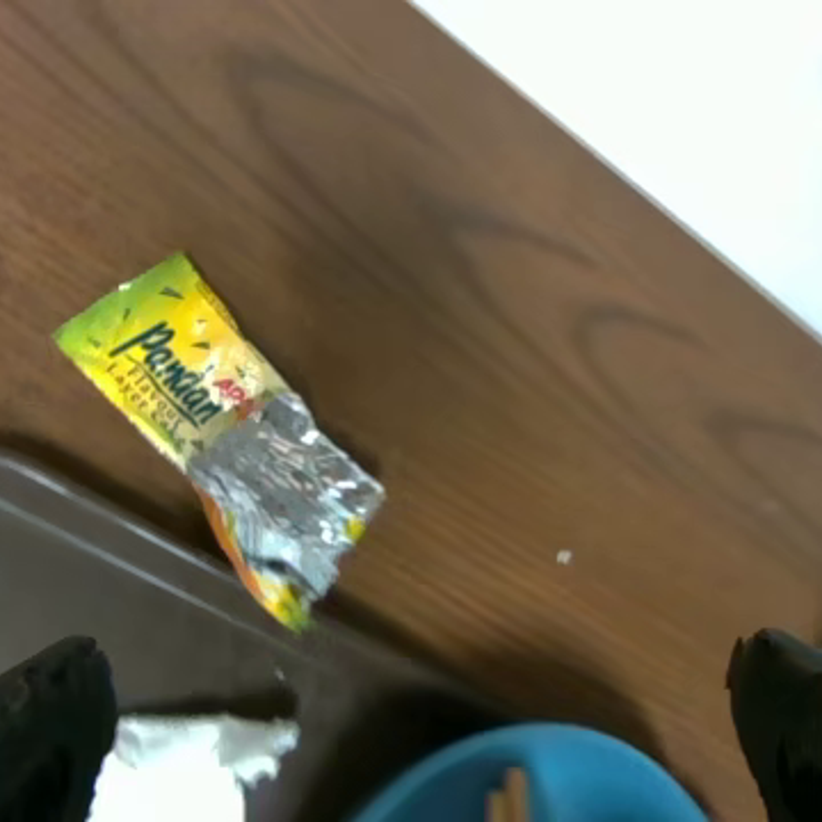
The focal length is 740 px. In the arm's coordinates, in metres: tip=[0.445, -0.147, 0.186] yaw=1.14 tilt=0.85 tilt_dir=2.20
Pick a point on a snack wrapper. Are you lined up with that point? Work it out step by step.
Snack wrapper: pixel (154, 341)
Spot straight below the gripper: (145, 632)
Gap right in the image ≈ -0.008 m
Gap up in the image ≈ 0.103 m
Image right, in the arm's axes = (cos(yaw), sin(yaw)) = (cos(1.14), sin(1.14)) = (0.418, 0.909)
Image up, in the arm's axes = (-sin(yaw), cos(yaw)) = (-0.909, 0.418)
Move = gap right × image right + gap up × image up = -0.008 × (0.418, 0.909) + 0.103 × (-0.909, 0.418) = (-0.097, 0.036) m
Target = tip + move = (0.445, -0.147) + (-0.097, 0.036) = (0.348, -0.111) m
Distance to move = √((-0.097)² + 0.036²) = 0.103 m
Lined up (within 0.02 m)? 0.103 ≥ 0.02, so no
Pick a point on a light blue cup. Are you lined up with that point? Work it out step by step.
Light blue cup: pixel (597, 784)
Spot straight below the gripper: (145, 632)
Gap right in the image ≈ 0.173 m
Gap up in the image ≈ -0.058 m
Image right, in the arm's axes = (cos(yaw), sin(yaw)) = (cos(1.14), sin(1.14)) = (0.418, 0.909)
Image up, in the arm's axes = (-sin(yaw), cos(yaw)) = (-0.909, 0.418)
Move = gap right × image right + gap up × image up = 0.173 × (0.418, 0.909) + (-0.058) × (-0.909, 0.418) = (0.125, 0.133) m
Target = tip + move = (0.445, -0.147) + (0.125, 0.133) = (0.570, -0.014) m
Distance to move = √(0.125² + 0.133²) = 0.183 m
Lined up (within 0.02 m)? 0.183 ≥ 0.02, so no
